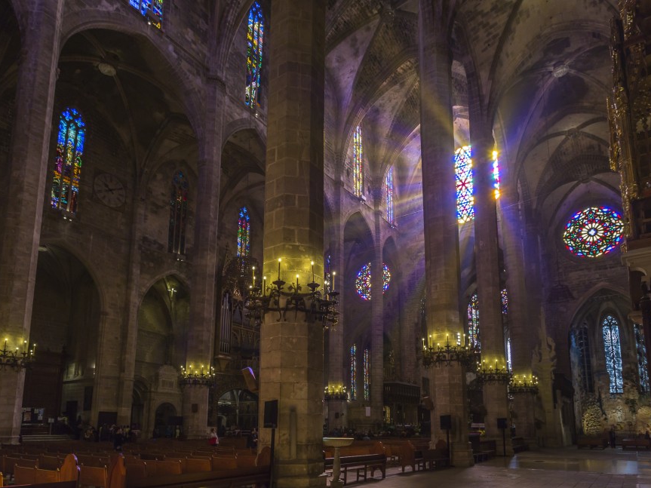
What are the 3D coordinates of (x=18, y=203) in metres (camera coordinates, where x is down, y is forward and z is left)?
(-1.04, 14.17, 7.83)

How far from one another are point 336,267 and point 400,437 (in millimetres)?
9306

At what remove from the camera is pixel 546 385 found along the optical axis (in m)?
30.0

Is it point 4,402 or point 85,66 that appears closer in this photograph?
point 4,402

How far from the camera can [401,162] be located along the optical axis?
40.3m

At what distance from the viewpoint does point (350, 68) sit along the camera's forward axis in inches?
1251

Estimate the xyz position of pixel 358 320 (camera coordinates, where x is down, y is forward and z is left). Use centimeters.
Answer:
(549, 4015, -236)

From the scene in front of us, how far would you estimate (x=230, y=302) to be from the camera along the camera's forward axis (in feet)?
96.4

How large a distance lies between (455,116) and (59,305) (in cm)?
2561

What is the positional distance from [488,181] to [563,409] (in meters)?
17.3

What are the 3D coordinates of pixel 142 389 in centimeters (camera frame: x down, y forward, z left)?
(737, 2826, 928)

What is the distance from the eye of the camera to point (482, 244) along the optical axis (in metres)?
23.6

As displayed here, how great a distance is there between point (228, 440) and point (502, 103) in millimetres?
21716

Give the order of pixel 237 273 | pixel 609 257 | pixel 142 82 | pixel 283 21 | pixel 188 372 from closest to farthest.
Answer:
pixel 283 21
pixel 188 372
pixel 142 82
pixel 237 273
pixel 609 257

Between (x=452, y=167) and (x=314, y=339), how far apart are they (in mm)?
10963

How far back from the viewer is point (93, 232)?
24959 millimetres

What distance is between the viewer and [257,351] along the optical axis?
30756 millimetres

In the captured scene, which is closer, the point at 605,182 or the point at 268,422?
the point at 268,422

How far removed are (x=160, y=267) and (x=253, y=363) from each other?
7.36m

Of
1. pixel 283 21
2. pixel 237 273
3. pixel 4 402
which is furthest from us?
pixel 237 273

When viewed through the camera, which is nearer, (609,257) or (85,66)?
(85,66)

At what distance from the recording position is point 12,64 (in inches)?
823

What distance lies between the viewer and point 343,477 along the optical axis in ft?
42.4
